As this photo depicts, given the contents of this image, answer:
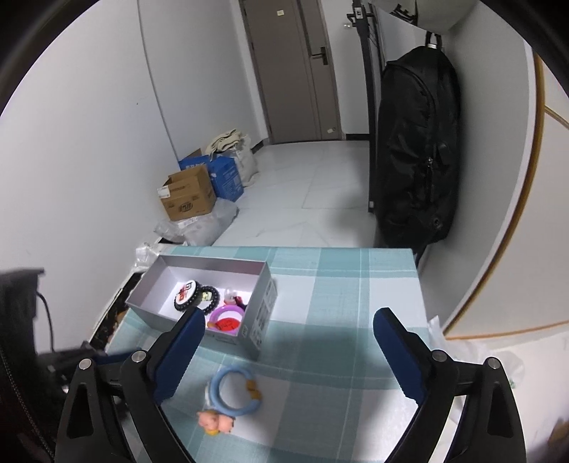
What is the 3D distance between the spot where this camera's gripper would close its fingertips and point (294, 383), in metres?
0.118

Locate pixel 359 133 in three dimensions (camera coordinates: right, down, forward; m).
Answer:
(0.752, -1.220, 2.056)

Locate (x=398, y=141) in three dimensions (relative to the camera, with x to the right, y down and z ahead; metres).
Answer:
(0.188, -0.183, 0.316)

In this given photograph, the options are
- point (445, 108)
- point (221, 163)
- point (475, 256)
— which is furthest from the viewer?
point (221, 163)

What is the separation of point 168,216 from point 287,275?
110.7 centimetres

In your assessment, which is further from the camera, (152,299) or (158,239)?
(158,239)

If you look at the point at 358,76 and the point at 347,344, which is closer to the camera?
the point at 347,344

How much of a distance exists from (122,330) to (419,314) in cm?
42.8

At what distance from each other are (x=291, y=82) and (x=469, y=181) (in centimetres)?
226.5

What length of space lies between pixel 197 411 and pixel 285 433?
0.321ft

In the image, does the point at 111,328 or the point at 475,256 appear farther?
the point at 111,328

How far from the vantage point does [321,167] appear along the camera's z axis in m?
1.624

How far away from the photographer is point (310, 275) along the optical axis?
299 millimetres

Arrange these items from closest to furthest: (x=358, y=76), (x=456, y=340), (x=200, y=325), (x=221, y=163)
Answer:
1. (x=200, y=325)
2. (x=456, y=340)
3. (x=221, y=163)
4. (x=358, y=76)

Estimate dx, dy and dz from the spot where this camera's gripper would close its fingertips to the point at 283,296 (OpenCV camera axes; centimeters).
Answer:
(-0.9, 2.8, 15.0)

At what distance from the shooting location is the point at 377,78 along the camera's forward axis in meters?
0.695

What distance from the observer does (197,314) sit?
3.78 inches

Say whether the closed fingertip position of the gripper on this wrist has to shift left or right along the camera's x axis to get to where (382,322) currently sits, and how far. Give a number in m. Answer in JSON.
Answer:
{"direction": "right", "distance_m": 0.043}

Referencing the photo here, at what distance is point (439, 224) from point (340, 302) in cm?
25.8

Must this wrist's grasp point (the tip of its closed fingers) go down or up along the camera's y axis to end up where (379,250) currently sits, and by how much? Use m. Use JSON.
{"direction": "up", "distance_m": 0.031}

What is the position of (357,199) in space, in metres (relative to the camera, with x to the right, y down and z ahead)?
(0.387, -0.271, 1.197)

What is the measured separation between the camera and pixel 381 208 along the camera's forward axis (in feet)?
1.512

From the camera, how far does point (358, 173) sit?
146.6 centimetres

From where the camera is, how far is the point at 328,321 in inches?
9.45

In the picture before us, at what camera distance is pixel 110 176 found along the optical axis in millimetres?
739

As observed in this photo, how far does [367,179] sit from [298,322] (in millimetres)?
1342

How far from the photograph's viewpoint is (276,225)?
1131 mm
